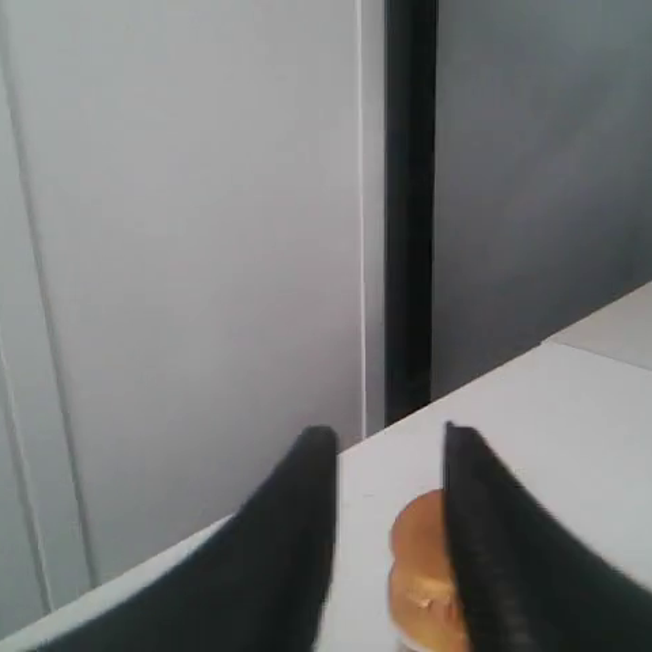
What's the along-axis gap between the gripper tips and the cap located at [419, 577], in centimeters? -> About 5.2 centimeters
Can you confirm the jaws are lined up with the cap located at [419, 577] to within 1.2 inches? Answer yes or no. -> No
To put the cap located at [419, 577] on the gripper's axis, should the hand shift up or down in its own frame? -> Down
